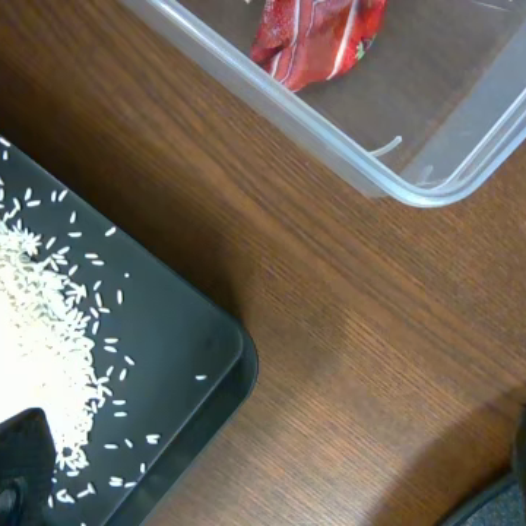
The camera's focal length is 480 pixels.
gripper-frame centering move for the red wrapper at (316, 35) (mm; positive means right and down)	14, -71
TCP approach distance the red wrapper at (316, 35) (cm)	16.9
